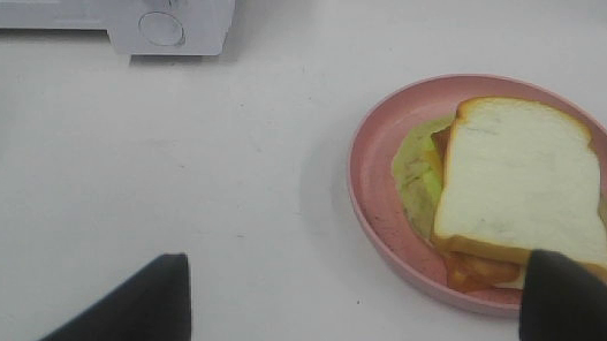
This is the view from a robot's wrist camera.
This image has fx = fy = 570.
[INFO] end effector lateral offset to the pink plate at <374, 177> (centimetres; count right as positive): +2.0
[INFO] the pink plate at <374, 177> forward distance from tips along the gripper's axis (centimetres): 29.5
